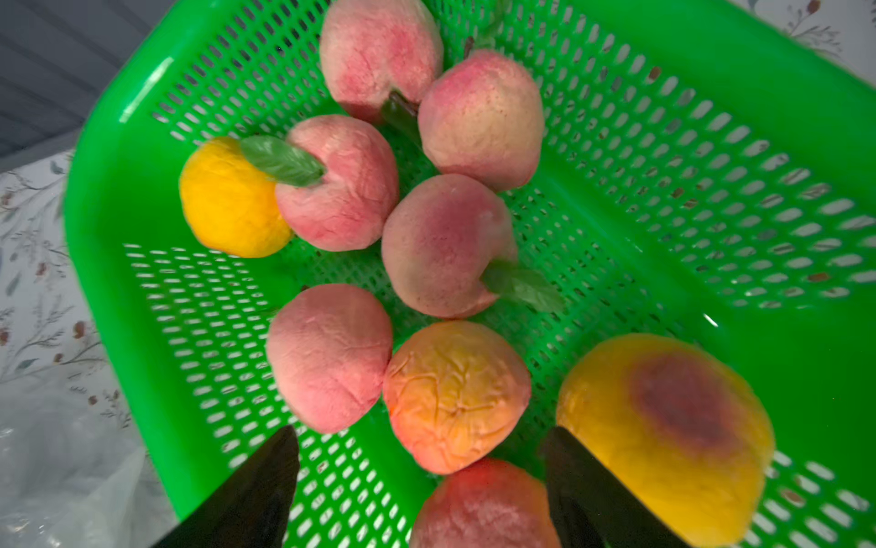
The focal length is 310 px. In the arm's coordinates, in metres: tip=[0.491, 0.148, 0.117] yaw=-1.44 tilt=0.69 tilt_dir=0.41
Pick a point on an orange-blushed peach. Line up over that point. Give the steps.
Orange-blushed peach: at (455, 394)
Spot straight below the gripper: (443, 418)
Error right in the image ≈ 0.004 m
Error up in the image ≈ 0.009 m
Image right, in the arm's axes = (cos(yaw), sin(yaw)) = (cos(-1.44), sin(-1.44)) = (0.130, -0.991)
Image up, in the arm's axes = (-sin(yaw), cos(yaw)) = (0.991, 0.130)
Move = error right × image right + error up × image up = 0.004 × (0.130, -0.991) + 0.009 × (0.991, 0.130) = (0.009, -0.003) m
New position = tip + move = (0.491, 0.148) + (0.009, -0.003) = (0.500, 0.145) m
Distance to move = √(0.009² + (-0.003)²) = 0.009 m
Lined up before moving (within 0.02 m)? 0.009 < 0.02, so yes
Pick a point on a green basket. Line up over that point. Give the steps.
Green basket: at (711, 119)
Spot straight below the gripper: (443, 418)
Error right in the image ≈ 0.105 m
Error up in the image ≈ 0.107 m
Image right, in the arm's axes = (cos(yaw), sin(yaw)) = (cos(-1.44), sin(-1.44)) = (0.130, -0.991)
Image up, in the arm's axes = (-sin(yaw), cos(yaw)) = (0.991, 0.130)
Move = error right × image right + error up × image up = 0.105 × (0.130, -0.991) + 0.107 × (0.991, 0.130) = (0.120, -0.090) m
New position = tip + move = (0.491, 0.148) + (0.120, -0.090) = (0.611, 0.058) m
Distance to move = √(0.120² + (-0.090)²) = 0.150 m
Lined up before moving (within 0.02 m)? 0.150 ≥ 0.02, so no
